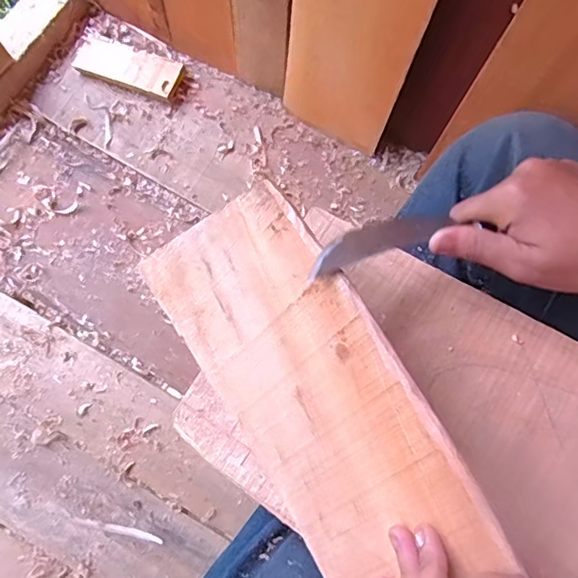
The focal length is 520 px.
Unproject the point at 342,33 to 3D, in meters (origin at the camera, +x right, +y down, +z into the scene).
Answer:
(0.046, -0.221, 0.450)

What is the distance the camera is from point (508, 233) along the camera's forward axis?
30.6cm

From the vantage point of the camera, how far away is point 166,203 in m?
0.57

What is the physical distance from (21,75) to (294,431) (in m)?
0.51

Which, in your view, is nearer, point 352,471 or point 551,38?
point 352,471

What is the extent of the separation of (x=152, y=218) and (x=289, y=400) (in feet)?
1.06

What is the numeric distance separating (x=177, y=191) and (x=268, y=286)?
294 mm

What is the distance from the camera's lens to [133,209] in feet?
1.86

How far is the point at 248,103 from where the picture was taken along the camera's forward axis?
598 mm

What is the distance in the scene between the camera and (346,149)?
1.928ft

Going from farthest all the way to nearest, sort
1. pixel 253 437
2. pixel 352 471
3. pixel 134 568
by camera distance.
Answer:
pixel 134 568 > pixel 253 437 > pixel 352 471

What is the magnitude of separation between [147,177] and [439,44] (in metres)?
0.33

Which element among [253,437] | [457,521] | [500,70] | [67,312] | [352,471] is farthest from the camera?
[67,312]

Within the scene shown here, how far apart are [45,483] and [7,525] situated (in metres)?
0.05

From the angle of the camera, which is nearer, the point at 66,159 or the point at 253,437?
the point at 253,437

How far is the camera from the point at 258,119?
0.59m

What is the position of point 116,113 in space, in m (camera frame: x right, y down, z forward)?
(-0.193, -0.197, 0.584)

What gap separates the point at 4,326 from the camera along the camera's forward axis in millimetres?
529

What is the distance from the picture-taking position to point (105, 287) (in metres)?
0.55

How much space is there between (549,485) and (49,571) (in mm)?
432

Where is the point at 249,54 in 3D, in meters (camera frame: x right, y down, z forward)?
(-0.043, -0.250, 0.553)

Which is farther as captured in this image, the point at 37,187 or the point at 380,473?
the point at 37,187

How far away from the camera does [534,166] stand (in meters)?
0.31
